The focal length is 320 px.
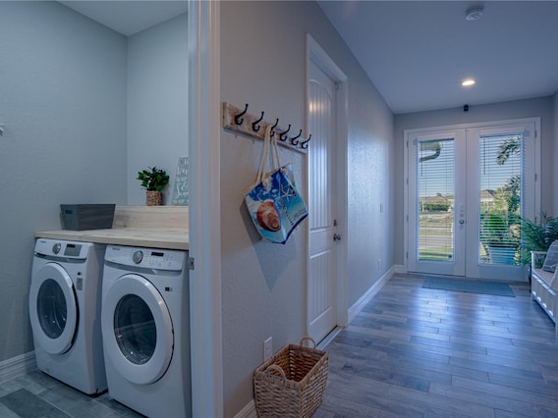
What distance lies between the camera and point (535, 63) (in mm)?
3257

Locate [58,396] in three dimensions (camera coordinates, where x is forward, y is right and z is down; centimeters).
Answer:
(188, -127, 109)

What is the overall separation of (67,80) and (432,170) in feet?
15.5

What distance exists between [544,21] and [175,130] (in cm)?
314

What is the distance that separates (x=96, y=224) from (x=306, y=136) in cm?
168

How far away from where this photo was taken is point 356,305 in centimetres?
321

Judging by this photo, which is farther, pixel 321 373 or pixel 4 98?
pixel 4 98

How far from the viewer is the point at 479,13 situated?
239cm

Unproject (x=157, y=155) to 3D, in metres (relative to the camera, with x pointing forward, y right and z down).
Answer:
(2.73, -1.02, -0.45)

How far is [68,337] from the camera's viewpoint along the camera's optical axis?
6.12ft

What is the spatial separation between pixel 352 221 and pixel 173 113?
1.86m

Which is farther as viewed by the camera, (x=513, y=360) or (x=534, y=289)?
(x=534, y=289)

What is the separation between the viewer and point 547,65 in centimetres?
330

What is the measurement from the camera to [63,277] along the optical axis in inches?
73.6

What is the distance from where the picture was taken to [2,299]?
2.11m

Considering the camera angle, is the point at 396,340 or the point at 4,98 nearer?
the point at 4,98

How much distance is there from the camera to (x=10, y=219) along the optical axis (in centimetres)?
215

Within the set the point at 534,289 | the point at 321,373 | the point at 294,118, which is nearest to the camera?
the point at 321,373

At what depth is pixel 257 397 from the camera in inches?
62.5

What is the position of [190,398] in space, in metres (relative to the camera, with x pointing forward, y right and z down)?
(1.49, -0.41, 0.88)

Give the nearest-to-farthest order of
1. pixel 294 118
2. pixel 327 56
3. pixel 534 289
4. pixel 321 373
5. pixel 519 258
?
pixel 321 373
pixel 294 118
pixel 327 56
pixel 534 289
pixel 519 258

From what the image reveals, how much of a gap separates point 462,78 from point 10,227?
4518 millimetres

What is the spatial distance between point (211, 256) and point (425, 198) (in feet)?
14.7
